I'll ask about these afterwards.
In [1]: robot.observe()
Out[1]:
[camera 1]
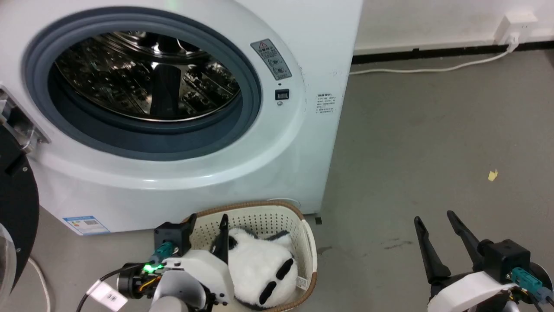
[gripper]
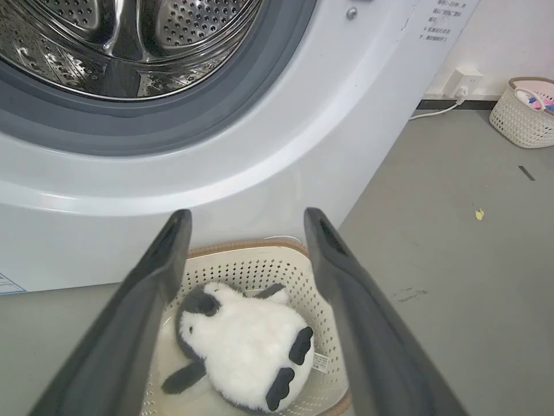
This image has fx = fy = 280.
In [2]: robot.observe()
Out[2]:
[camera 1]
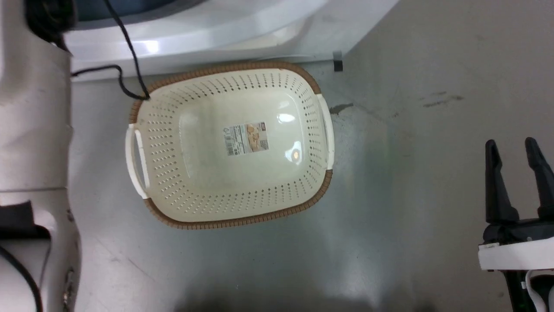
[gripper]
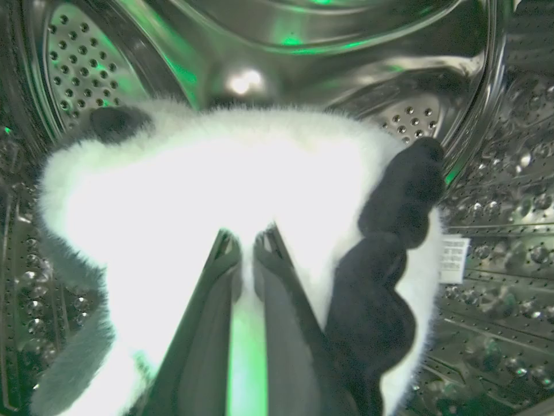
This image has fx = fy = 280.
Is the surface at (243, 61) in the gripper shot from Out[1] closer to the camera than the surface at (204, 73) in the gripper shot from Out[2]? yes
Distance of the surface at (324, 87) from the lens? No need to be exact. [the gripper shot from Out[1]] about 11 in
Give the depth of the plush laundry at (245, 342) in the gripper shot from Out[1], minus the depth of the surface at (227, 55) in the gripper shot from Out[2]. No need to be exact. 3 in
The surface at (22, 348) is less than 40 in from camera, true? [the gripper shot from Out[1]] yes
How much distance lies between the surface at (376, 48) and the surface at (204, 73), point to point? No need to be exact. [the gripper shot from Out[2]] about 8 in
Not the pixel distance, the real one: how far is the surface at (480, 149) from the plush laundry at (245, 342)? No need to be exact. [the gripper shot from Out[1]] about 40 in
